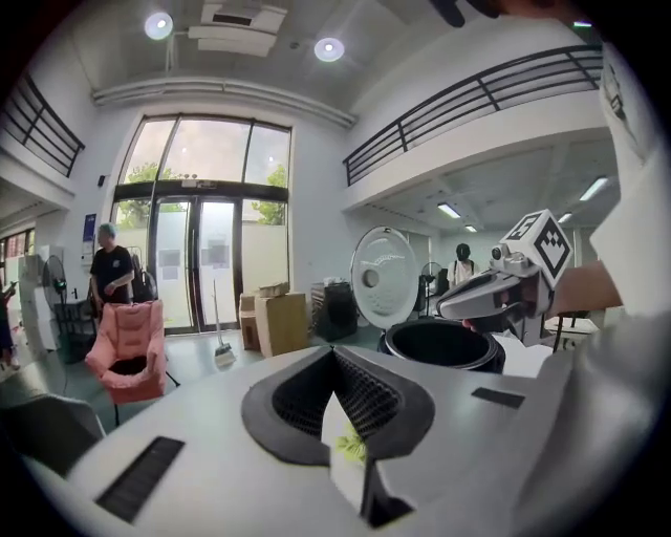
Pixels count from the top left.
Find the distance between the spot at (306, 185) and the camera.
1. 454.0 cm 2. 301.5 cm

2

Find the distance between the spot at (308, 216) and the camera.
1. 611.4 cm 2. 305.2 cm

2

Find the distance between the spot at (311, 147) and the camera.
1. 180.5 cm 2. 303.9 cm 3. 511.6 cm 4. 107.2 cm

2

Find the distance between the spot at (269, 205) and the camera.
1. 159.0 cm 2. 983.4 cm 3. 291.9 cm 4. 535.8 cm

3

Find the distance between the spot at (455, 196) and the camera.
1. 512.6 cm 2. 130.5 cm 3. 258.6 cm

3

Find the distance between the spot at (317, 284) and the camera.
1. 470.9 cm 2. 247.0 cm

2

